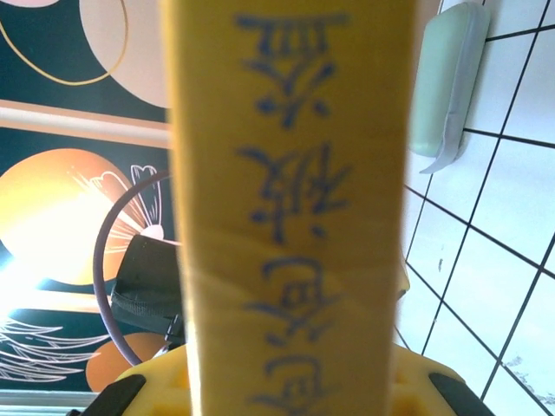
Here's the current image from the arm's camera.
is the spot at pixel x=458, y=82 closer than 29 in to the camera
Yes.

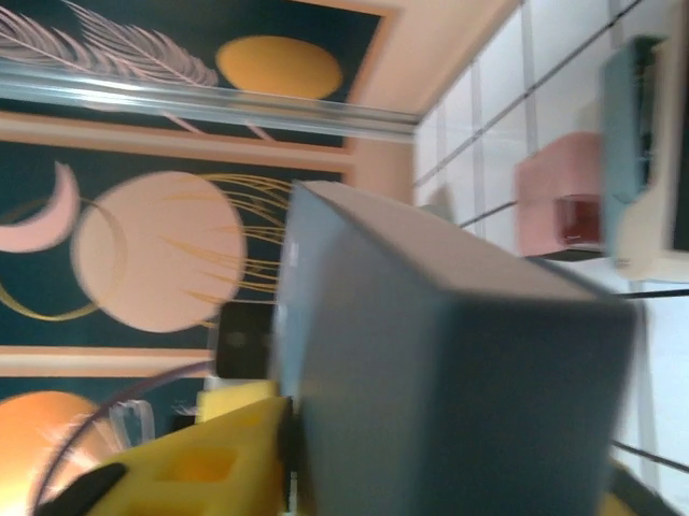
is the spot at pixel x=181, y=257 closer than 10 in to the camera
No.

